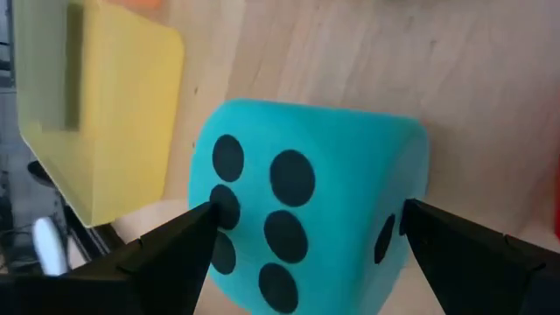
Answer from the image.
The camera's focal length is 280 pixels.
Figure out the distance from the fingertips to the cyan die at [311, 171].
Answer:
About 0.032m straight-line.
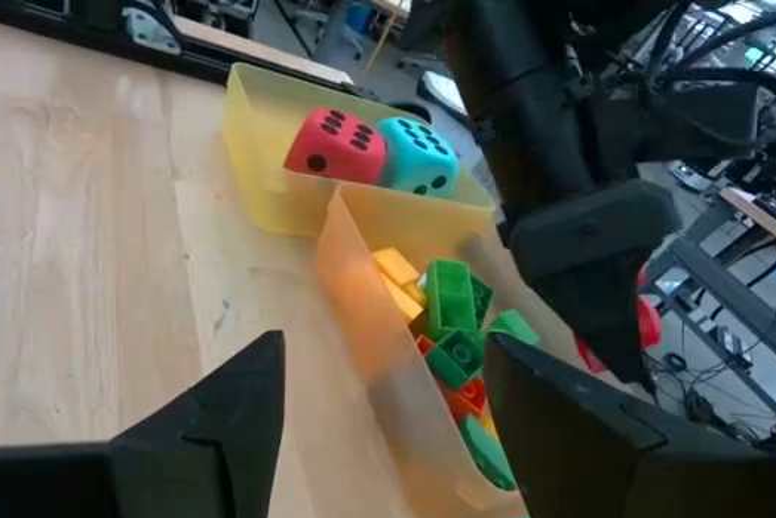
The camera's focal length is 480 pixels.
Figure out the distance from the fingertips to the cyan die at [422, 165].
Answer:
About 0.385m straight-line.
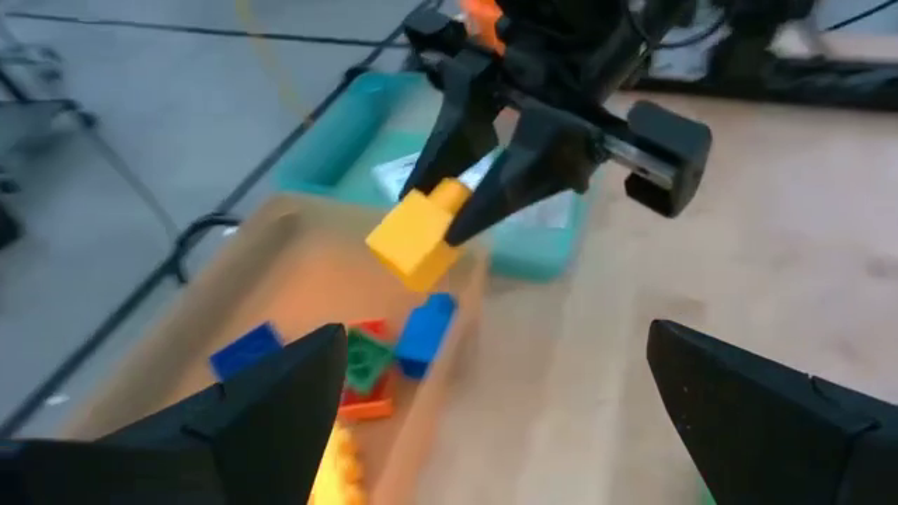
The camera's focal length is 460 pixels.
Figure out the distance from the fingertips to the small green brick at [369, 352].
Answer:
About 0.191m straight-line.
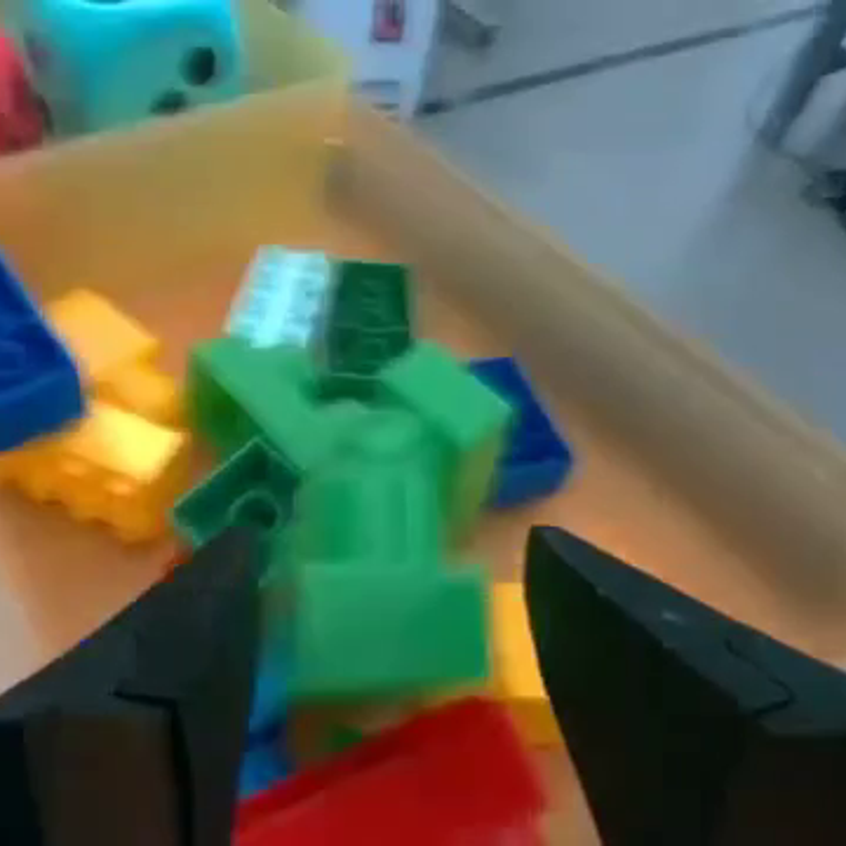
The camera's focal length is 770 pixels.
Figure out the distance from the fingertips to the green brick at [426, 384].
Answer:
About 0.092m straight-line.
